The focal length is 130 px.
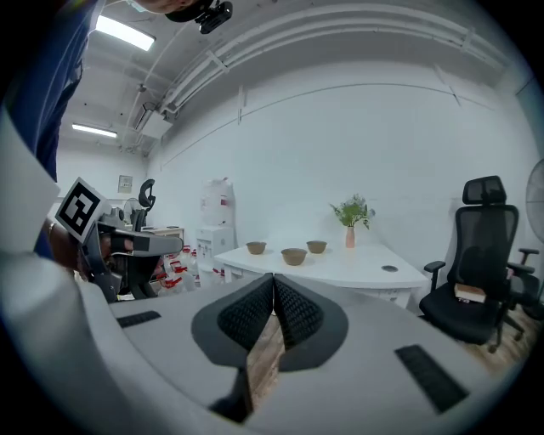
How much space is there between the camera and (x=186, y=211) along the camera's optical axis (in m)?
1.860

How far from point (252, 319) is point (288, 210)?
104.0cm

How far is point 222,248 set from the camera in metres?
1.188

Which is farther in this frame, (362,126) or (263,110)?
(263,110)

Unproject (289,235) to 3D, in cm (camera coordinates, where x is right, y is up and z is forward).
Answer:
(13.1, -18.8, 109.3)

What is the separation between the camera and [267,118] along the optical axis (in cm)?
119.6

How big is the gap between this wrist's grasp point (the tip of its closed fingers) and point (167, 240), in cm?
15.6

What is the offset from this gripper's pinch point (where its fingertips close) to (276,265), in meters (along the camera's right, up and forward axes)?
(0.018, -0.171, 0.427)

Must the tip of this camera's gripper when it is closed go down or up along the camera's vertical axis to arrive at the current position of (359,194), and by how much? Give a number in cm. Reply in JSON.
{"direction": "up", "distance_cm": 20.1}

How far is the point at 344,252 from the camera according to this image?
0.652 m

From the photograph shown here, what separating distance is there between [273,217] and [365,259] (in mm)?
802

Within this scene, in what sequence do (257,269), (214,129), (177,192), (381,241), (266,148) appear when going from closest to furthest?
(257,269)
(381,241)
(266,148)
(214,129)
(177,192)

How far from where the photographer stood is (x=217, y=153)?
5.034ft

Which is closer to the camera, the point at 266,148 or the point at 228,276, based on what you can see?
the point at 228,276

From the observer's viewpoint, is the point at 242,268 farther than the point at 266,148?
No

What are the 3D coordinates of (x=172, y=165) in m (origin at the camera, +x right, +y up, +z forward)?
(-2.193, 1.050, 2.230)

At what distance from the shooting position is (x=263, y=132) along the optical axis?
3.974 feet

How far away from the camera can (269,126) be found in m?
1.185

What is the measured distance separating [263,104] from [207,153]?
1.010m

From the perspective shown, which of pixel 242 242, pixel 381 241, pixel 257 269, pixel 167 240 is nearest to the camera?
pixel 167 240

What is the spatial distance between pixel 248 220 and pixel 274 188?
16.73 inches

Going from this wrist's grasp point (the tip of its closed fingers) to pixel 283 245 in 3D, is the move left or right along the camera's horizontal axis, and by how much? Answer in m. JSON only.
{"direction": "right", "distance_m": 0.071}

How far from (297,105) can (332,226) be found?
47.39 inches

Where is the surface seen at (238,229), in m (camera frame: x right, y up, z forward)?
(-0.387, -0.171, 1.351)

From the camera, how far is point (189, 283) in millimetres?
1008

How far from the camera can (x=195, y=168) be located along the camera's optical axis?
5.775ft

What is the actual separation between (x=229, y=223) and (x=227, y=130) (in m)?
1.226
